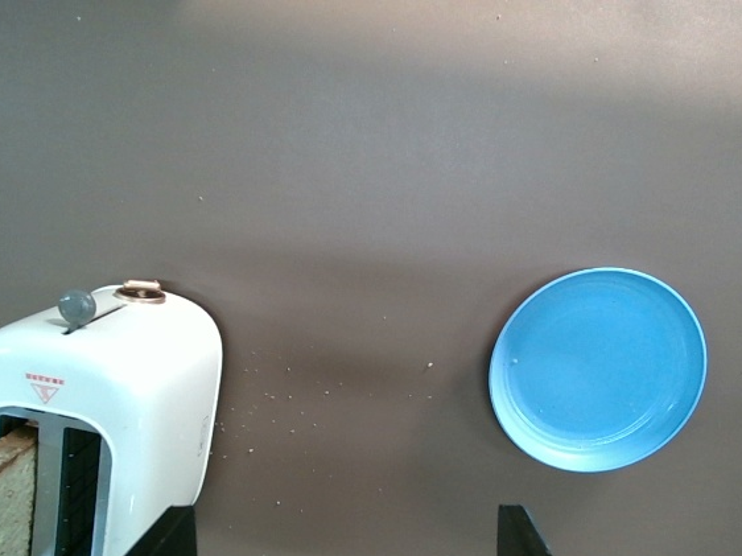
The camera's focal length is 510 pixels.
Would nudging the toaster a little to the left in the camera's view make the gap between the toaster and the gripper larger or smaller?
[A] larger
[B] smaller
A

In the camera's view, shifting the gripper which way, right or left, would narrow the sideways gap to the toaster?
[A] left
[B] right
A

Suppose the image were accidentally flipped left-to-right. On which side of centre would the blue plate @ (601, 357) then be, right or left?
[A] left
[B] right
A

